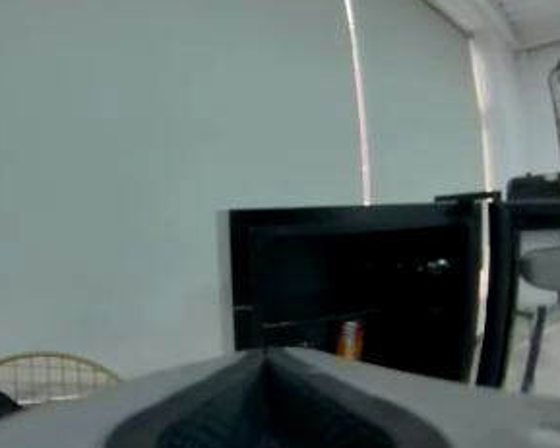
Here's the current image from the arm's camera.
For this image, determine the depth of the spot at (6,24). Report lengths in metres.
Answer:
0.526 m.
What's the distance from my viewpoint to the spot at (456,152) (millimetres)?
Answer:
About 1838 mm from the camera.
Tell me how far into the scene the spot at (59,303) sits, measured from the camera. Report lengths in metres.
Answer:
About 0.688 m from the camera.
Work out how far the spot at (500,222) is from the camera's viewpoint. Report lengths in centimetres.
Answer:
Looks like 35.3 cm.
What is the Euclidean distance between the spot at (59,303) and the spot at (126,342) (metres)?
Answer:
About 0.235 m, straight-line.
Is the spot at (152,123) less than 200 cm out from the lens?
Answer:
Yep
